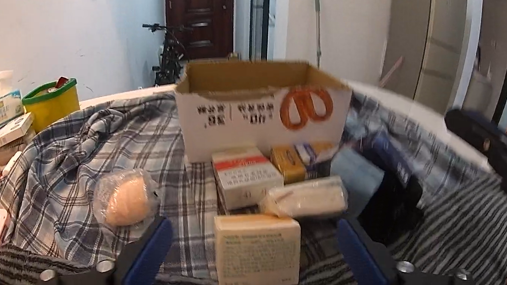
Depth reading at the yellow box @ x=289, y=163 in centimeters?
~25.8 centimeters
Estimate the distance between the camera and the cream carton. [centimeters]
~12.9 centimeters
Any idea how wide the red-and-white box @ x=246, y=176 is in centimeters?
~5.7 centimeters
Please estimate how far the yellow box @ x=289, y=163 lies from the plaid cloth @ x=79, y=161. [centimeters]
~28.6 centimeters
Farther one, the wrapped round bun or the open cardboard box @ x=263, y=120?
the open cardboard box
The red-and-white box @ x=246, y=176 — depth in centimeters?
~21.5 centimeters
